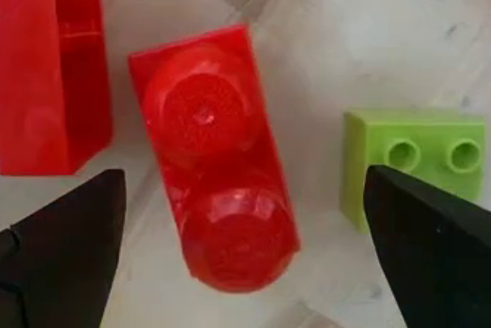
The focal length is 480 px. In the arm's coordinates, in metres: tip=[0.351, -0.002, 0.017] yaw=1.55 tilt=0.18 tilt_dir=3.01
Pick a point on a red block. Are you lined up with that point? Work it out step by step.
Red block: at (213, 180)
Going straight down, the gripper lands at: (246, 186)
Gap right in the picture ~ -0.007 m
Gap up in the picture ~ 0.000 m
Picture right, in the arm's axes = (cos(yaw), sin(yaw)) = (cos(1.55), sin(1.55)) = (0.021, 1.000)
Picture up, in the arm's axes = (-sin(yaw), cos(yaw)) = (-1.000, 0.021)
Move = gap right * picture right + gap up * picture up = -0.007 * (0.021, 1.000) + 0.000 * (-1.000, 0.021) = (0.000, -0.007) m
New position = tip + move = (0.351, -0.002) + (0.000, -0.007) = (0.351, -0.009) m
Length of the move = sqrt(0.000**2 + (-0.007)**2) = 0.007 m
Lined up (within 0.02 m)? 0.007 < 0.02, so yes
